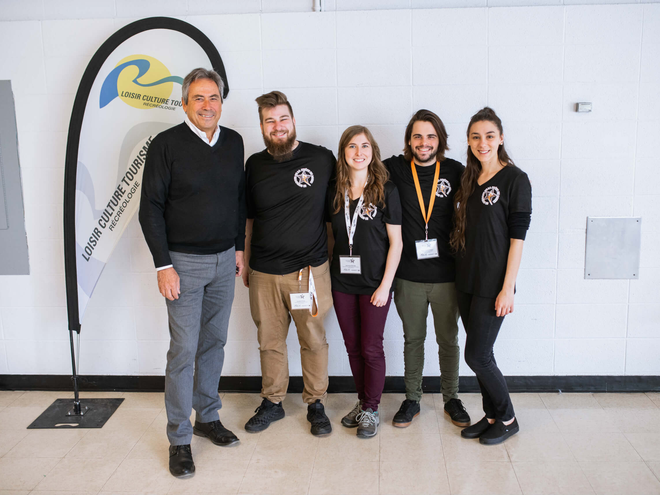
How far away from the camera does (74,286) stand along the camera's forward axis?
3.03m

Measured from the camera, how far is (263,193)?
107 inches

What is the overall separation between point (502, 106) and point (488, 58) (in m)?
0.30

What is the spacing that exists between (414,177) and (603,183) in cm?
127

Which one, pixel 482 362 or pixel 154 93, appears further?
pixel 154 93

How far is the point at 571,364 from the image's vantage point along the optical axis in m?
3.22

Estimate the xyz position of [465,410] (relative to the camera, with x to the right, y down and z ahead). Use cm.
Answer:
(79, 95, 289)

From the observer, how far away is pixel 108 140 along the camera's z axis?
3.07 meters

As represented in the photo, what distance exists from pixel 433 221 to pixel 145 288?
76.0 inches

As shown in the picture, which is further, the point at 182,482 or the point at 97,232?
the point at 97,232

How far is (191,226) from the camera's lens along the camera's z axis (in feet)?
8.27

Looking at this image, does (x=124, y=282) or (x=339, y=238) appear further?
(x=124, y=282)

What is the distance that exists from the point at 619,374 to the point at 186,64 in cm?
336

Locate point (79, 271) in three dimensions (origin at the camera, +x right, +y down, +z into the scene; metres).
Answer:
(-1.50, 0.14, 3.05)

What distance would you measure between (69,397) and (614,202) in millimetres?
3722

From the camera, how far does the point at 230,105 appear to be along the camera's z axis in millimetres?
3128

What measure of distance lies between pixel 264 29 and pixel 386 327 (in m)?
1.99

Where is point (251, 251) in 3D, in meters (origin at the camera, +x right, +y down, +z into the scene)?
(-0.45, 0.02, 2.87)

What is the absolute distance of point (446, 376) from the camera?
2.93 m

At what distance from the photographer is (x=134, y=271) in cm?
332

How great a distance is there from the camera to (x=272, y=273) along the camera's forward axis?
2761 millimetres
